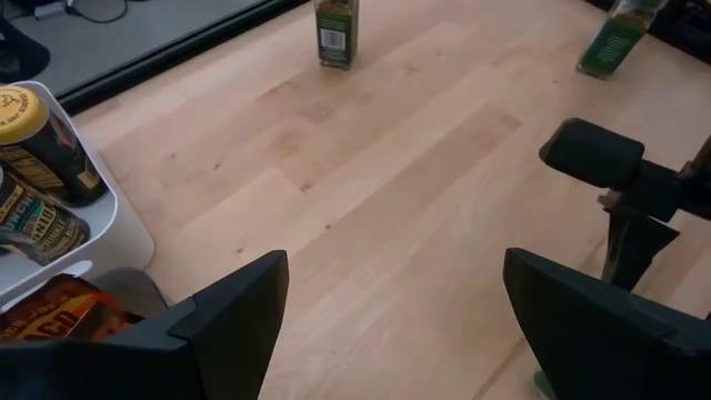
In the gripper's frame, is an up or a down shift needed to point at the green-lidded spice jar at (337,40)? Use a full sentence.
To aim directly at the green-lidded spice jar at (337,40), the end effector must shift, in its own frame, up.
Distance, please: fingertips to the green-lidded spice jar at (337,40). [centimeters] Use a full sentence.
The distance from the fingertips to the green-lidded spice jar at (337,40) is 38.2 cm.
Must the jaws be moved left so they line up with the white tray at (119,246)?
Yes
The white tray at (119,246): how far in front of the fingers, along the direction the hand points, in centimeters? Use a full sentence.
The fingertips would come level with the white tray at (119,246) after a forward move of 15.7 cm.
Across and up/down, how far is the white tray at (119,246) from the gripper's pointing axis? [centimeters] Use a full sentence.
The in-plane displacement from the gripper axis to the white tray at (119,246) amounts to 20.0 cm left and 7.3 cm down.
